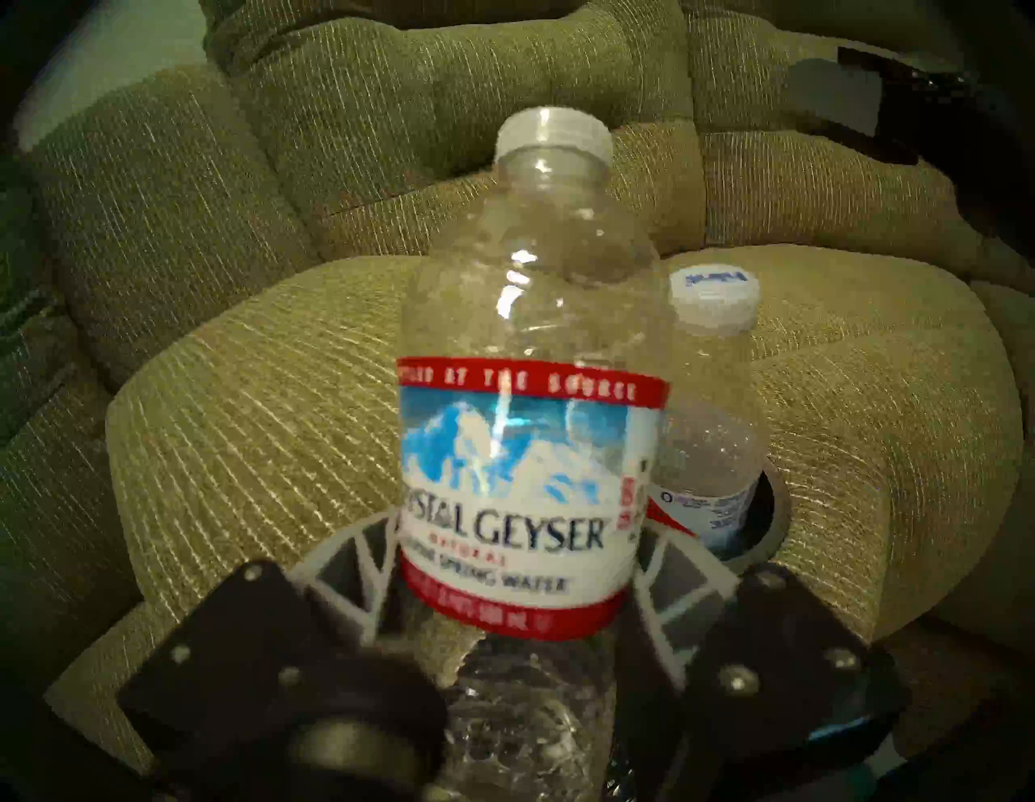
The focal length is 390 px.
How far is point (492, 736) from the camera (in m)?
0.079
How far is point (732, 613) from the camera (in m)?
0.066
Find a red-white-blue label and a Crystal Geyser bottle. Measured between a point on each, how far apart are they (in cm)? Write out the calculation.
Red-white-blue label: pixel (530, 458), depth ≈ 7.1 cm
Crystal Geyser bottle: pixel (533, 393), depth ≈ 7.0 cm
Difference across the image ≈ 1.2 cm
Depth difference = 7.1 - 7.0 = 0.1 cm
Distance = √(difference across the image² + depth difference²) = √(1.2² + 0.1²) = 1.2 cm
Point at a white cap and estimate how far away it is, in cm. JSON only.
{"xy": [551, 126], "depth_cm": 9.3}
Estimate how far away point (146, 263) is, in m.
0.352
